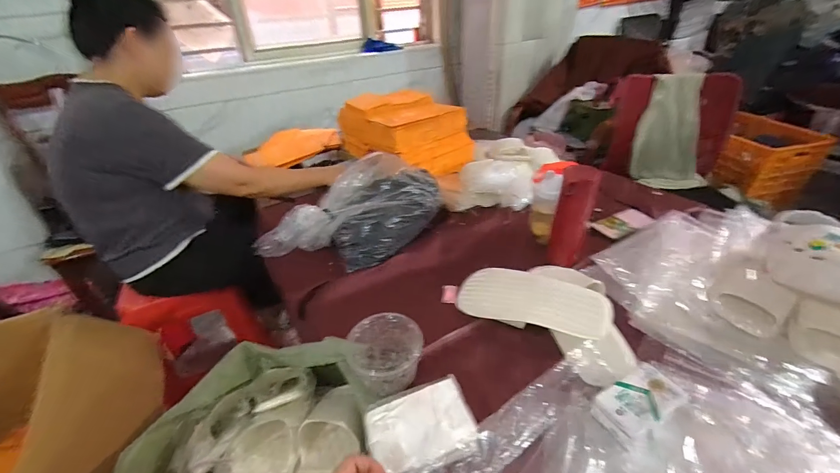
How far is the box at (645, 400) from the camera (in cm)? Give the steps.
Edge pixels: (606, 429), (666, 376)
True span ≈ 11.1 cm
Span in pixels = sqrt((666 - 606)^2 + (429 - 376)^2) = 80 px
Focal length ≈ 350 px
Distance from the camera = focal length * true span / span in pixels = 350 * 11.1 / 80 = 48.6 cm
